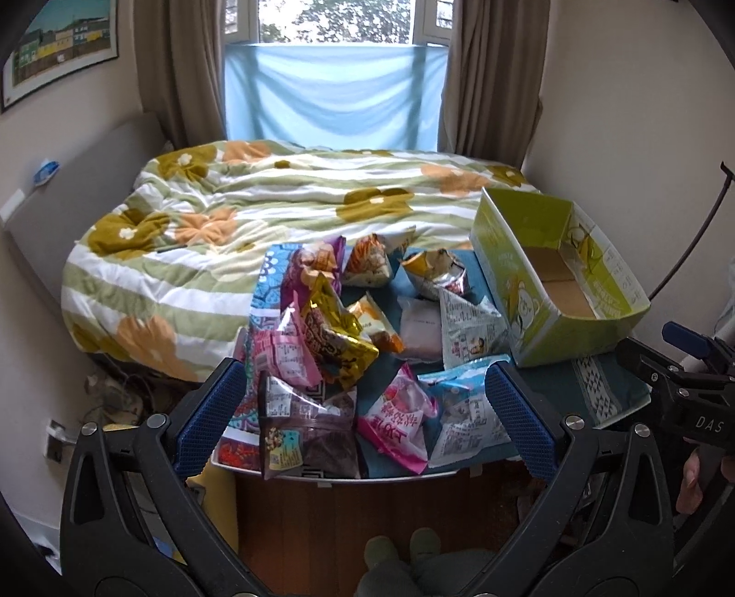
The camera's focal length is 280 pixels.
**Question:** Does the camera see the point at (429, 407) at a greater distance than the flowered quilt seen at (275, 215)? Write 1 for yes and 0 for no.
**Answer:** 0

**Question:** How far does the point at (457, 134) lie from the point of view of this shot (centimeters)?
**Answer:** Roughly 128.3 centimeters from the viewpoint.

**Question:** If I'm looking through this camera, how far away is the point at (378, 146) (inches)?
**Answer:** Estimated at 57.7 inches.

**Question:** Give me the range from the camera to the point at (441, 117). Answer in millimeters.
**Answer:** Somewhere near 1255 millimeters.

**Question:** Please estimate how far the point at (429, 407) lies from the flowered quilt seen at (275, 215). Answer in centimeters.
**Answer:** Around 78.3 centimeters, point to point.

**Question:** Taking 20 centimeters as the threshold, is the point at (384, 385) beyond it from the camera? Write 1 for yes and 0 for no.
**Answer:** 1

